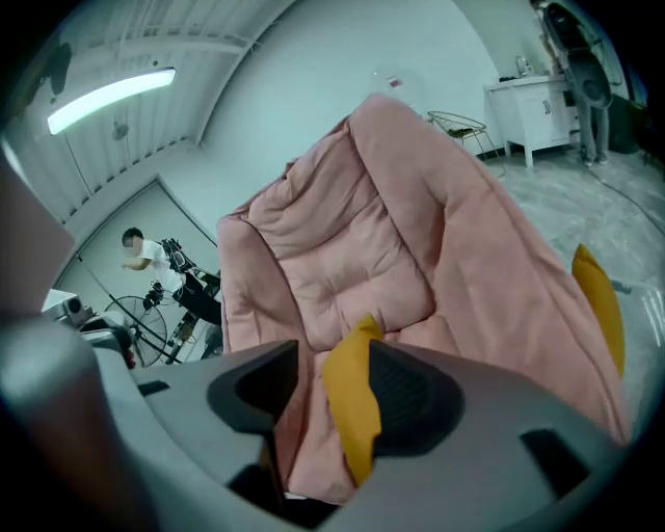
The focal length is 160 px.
Could you estimate how far pixel (298, 134) is from the camera?
1.63 meters.
Checking: how far is pixel (225, 210) from my camera right now?
2.36 meters.
Can you tell me whether pixel (342, 269) or pixel (212, 260) is closer to the camera?
Pixel (342, 269).
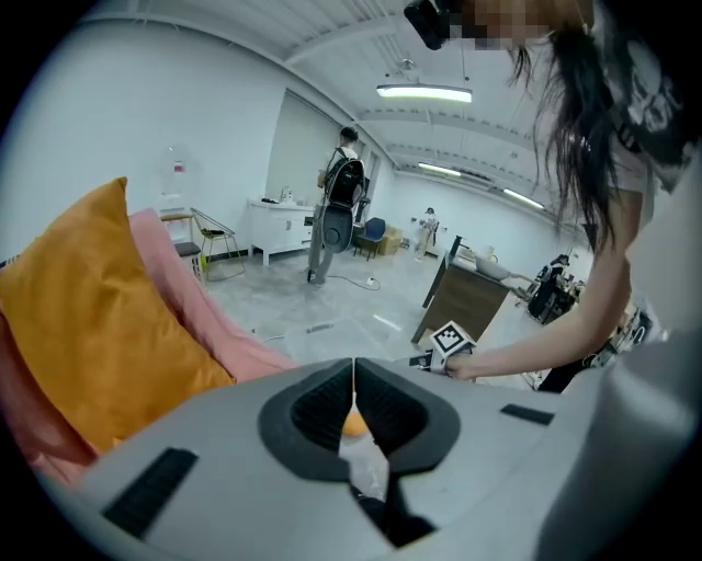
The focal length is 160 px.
Could you estimate how far pixel (456, 192) is from the camera?
4.03 meters.
Checking: how far is pixel (431, 139) from my camera right now?
2.73 meters.
Can you tell me whether pixel (361, 259) or pixel (459, 376) is closer to the camera?
Pixel (459, 376).
